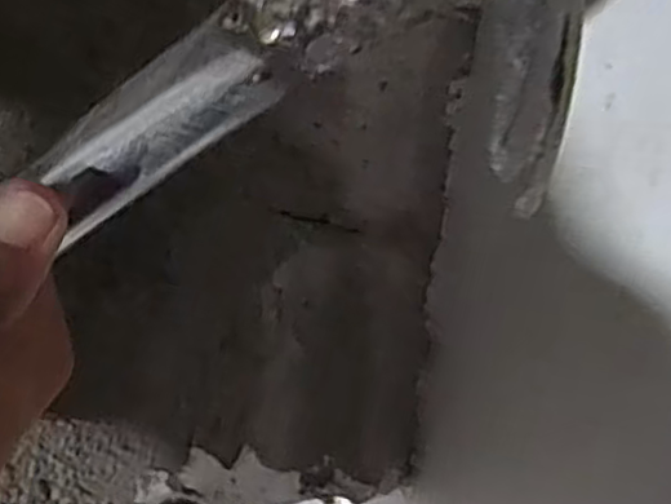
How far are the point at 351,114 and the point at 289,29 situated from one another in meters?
0.14

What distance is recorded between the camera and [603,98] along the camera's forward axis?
0.29 meters

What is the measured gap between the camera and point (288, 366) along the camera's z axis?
356 mm

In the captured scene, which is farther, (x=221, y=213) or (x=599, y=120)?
(x=221, y=213)

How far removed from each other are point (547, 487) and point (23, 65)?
0.742 ft

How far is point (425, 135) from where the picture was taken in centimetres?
35.3

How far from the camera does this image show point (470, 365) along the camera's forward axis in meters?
0.36

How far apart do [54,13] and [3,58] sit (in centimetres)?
2.4

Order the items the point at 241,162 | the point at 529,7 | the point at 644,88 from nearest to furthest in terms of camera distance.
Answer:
the point at 529,7 → the point at 644,88 → the point at 241,162

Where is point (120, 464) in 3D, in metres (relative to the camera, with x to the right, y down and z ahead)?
(-0.083, 0.082, 0.335)

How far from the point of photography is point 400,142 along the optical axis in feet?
1.14

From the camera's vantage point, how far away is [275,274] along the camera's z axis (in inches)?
13.51

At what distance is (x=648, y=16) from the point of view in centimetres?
27.7

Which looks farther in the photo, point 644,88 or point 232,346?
point 232,346

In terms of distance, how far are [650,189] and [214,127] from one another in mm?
133

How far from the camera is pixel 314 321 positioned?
35.6 cm

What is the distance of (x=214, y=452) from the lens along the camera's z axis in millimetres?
351

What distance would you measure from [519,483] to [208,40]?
0.21 m

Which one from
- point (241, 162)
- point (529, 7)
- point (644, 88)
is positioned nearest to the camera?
point (529, 7)

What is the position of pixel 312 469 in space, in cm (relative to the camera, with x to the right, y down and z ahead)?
(-1.2, 8.8, 37.4)

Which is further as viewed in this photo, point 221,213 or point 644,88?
point 221,213

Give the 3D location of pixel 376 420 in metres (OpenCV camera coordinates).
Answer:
(0.013, 0.068, 0.380)

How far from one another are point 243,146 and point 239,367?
8.7cm
